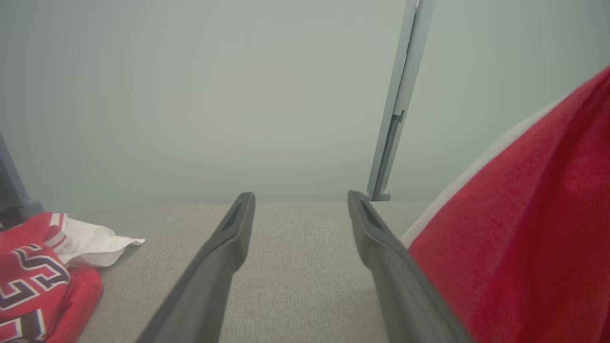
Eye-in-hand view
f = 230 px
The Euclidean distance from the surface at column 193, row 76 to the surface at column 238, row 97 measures 10.8 cm.
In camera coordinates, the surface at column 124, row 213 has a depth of 37.5 cm.
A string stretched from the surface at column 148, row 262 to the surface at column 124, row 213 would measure 15.5 cm.
